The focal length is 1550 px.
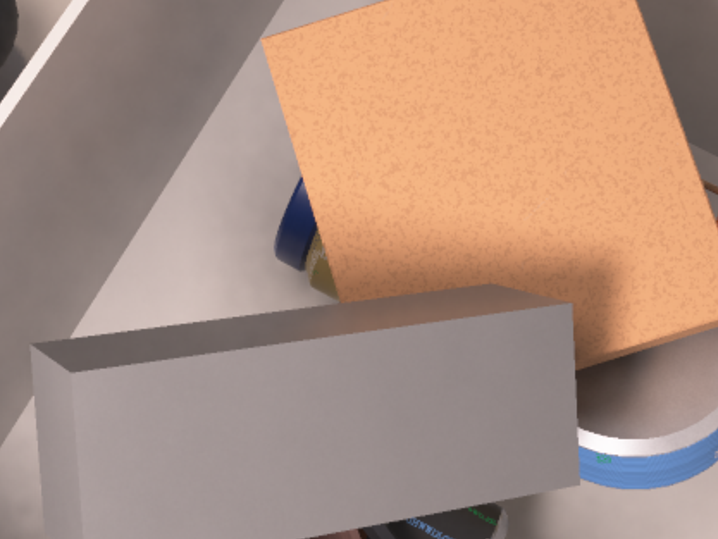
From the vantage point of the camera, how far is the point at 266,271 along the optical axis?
67.5 centimetres

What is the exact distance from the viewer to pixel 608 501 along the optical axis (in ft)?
2.146

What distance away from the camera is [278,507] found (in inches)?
16.80

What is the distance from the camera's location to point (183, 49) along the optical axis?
598 mm

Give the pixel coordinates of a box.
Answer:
[508, 150]

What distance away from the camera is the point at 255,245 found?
67.9 centimetres

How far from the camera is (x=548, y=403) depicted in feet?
1.505

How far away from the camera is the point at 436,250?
19.86 inches

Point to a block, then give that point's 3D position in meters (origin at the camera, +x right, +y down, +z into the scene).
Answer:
[300, 422], at (-0.016, 0.042, 0.427)
